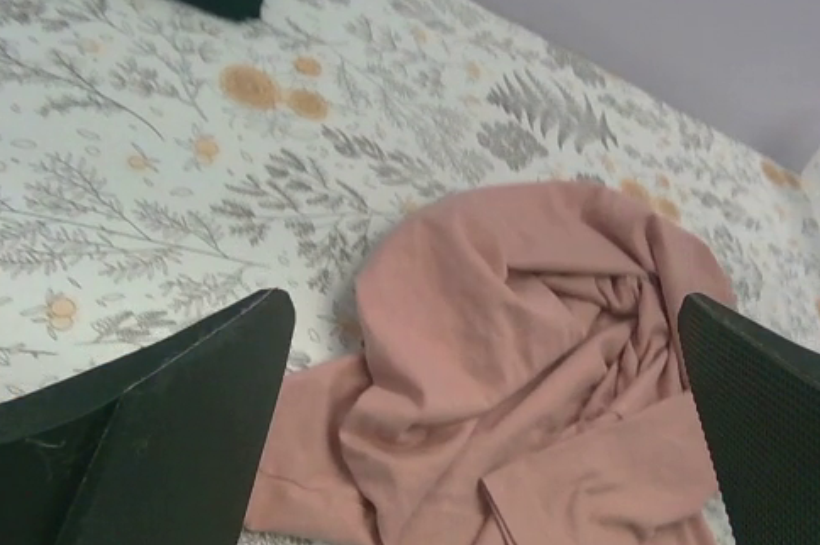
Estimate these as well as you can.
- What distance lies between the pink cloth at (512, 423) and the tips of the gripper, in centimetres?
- 25.1 centimetres
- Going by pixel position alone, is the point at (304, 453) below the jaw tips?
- yes
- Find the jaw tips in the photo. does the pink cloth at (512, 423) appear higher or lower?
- lower
